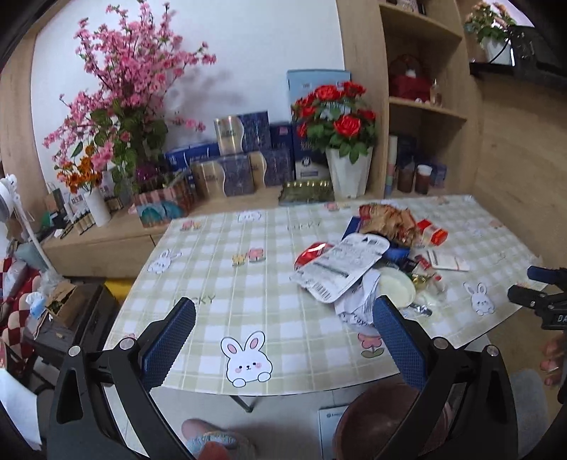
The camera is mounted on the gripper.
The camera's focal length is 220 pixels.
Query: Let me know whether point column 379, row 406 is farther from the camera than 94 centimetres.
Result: Nope.
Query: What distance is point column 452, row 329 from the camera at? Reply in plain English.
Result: Point column 452, row 329 lies at roughly 27.3 centimetres from the camera.
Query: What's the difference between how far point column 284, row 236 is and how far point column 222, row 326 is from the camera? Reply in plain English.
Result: The depth of point column 284, row 236 minus the depth of point column 222, row 326 comes out to 21.3 centimetres.
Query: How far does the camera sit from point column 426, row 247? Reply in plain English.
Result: The depth of point column 426, row 247 is 46.7 centimetres.
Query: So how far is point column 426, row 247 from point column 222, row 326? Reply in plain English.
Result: Going straight from point column 426, row 247 to point column 222, row 326 covers 50.4 centimetres.
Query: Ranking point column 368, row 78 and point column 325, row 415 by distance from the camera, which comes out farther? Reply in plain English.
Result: In this photo, of point column 368, row 78 and point column 325, row 415, the more distant one is point column 368, row 78.
